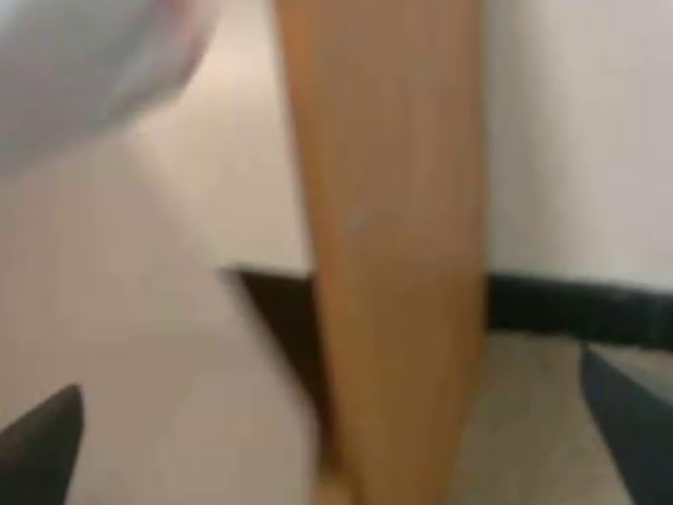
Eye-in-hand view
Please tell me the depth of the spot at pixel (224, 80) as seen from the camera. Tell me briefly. Somewhere near 29.9 centimetres.
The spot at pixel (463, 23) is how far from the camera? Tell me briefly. Looks like 52.1 centimetres.
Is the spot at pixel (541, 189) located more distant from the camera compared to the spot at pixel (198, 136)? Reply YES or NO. YES
